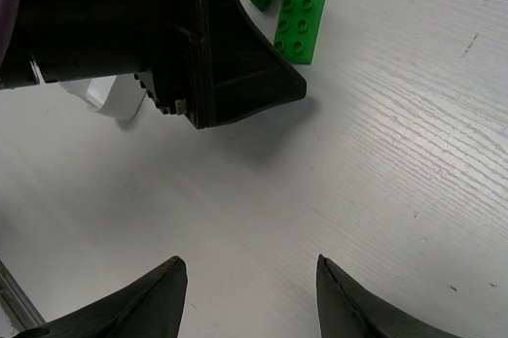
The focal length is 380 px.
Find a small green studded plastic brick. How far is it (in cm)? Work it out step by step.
Pixel: (293, 14)
Edge pixels: (280, 17), (319, 26)
Size in pixels = √((319 - 280)² + (26 - 17)²) = 40 px
True size ≈ 3.1 cm
Distance = focal length · true size / size in pixels = 380 · 3.1 / 40 = 29.4 cm
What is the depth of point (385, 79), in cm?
26.3
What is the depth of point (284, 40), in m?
0.289
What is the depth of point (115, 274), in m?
0.386
